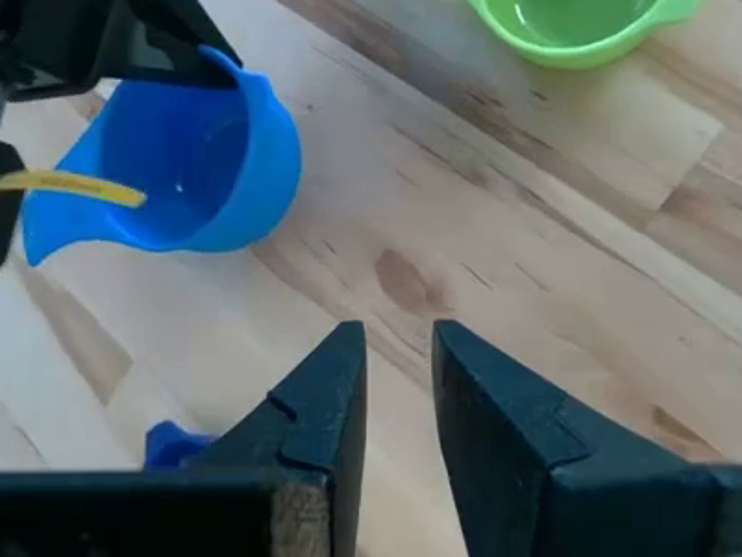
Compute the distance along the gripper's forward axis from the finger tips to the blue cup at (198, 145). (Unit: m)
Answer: about 0.161 m
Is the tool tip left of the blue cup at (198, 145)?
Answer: no
